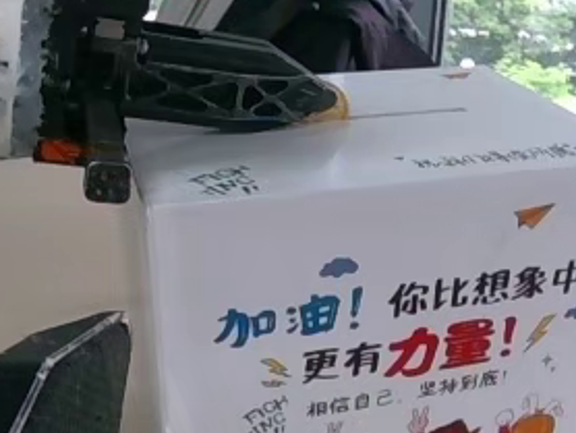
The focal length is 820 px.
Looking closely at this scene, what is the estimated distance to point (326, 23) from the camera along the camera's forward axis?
0.830 meters

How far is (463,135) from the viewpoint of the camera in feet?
0.917

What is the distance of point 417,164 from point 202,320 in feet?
0.267

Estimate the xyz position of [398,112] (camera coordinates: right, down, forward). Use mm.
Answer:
(41, -38, 305)

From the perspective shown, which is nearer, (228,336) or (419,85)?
(228,336)

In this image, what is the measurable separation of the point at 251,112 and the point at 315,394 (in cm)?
9.6

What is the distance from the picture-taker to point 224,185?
9.55 inches

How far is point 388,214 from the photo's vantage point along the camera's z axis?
9.63 inches

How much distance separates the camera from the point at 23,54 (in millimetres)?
242

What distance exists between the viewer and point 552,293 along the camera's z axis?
26.8 centimetres

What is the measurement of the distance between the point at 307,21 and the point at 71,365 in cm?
78.5

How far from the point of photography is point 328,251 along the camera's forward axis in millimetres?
244

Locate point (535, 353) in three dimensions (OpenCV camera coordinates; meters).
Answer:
(0.084, 0.046, 0.275)

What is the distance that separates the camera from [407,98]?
0.322 m

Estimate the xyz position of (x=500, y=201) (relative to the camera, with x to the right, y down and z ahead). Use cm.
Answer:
(6.5, -0.4, 25.2)

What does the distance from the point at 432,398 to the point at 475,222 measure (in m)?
0.063

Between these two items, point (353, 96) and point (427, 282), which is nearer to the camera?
point (427, 282)

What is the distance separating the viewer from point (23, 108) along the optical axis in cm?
24.8

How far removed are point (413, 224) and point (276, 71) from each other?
7.3cm

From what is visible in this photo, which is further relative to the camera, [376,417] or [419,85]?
[419,85]

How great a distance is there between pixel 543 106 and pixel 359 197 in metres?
0.105
